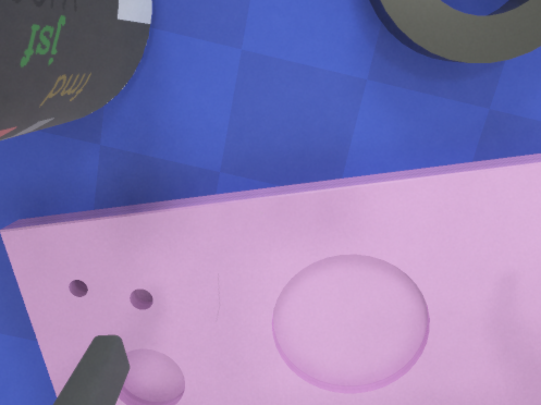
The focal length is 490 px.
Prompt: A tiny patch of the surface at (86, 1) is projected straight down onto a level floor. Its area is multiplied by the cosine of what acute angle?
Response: 90 deg

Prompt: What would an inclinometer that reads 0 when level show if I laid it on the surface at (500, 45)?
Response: 0 deg

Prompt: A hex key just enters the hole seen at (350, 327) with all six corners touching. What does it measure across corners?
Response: 2 inches

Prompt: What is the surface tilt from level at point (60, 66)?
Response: 90 deg

